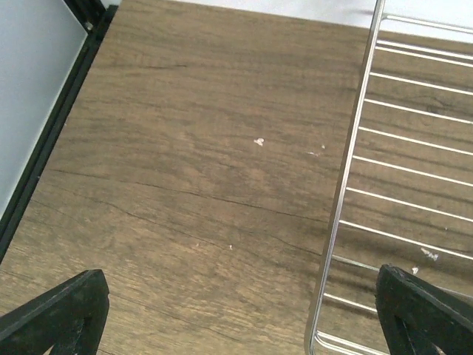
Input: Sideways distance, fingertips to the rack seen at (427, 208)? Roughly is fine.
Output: right by 172 millimeters
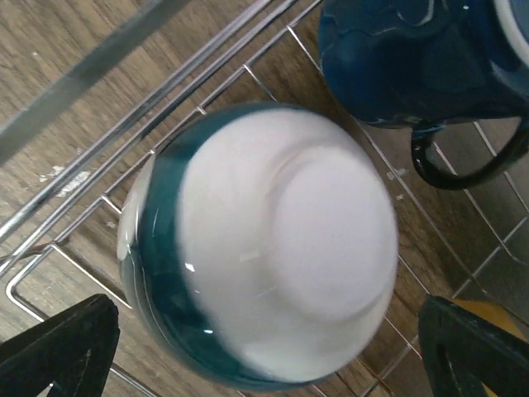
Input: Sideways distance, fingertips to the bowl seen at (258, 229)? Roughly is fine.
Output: left by 3 millimeters
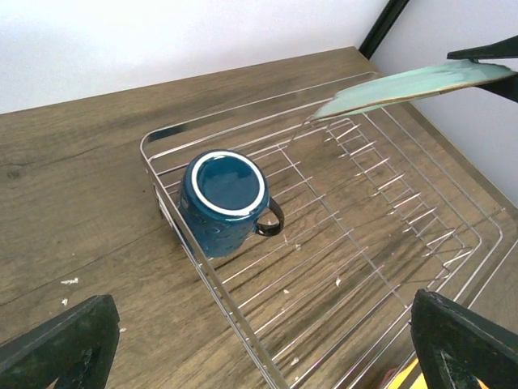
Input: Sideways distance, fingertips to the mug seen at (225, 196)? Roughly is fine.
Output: left by 34 millimeters
